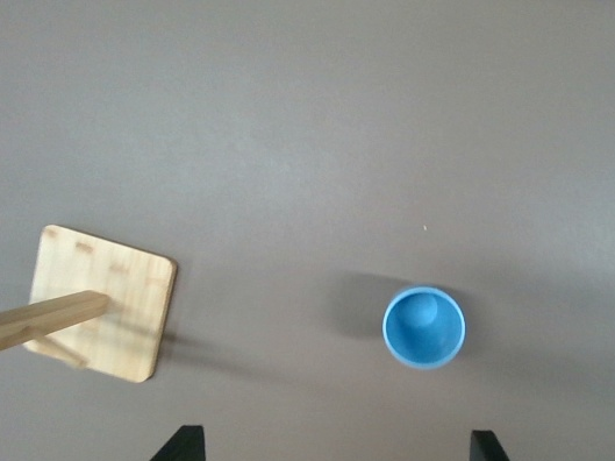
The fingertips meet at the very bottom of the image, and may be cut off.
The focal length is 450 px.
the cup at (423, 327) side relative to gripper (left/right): right
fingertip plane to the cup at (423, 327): 14.4 inches
